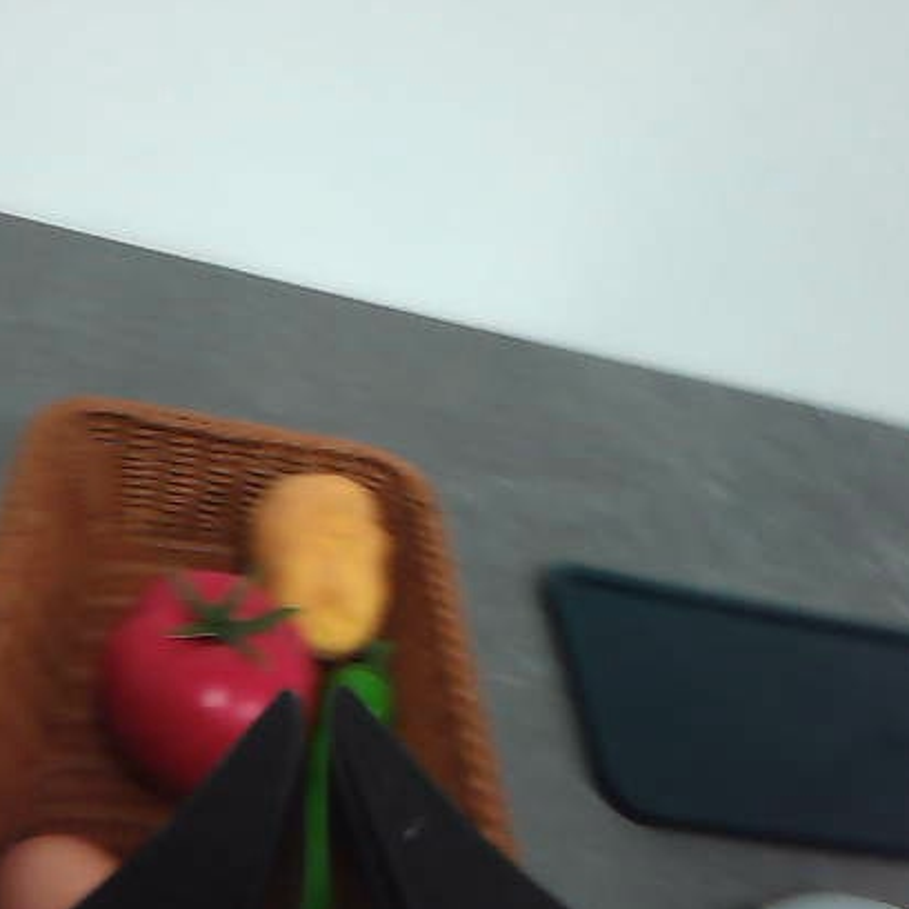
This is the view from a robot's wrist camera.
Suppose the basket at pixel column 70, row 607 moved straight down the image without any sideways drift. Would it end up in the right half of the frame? no
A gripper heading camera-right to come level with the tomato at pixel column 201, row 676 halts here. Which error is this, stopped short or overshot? overshot
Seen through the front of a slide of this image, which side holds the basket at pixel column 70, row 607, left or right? left
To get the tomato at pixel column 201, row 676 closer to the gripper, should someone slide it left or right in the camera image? right
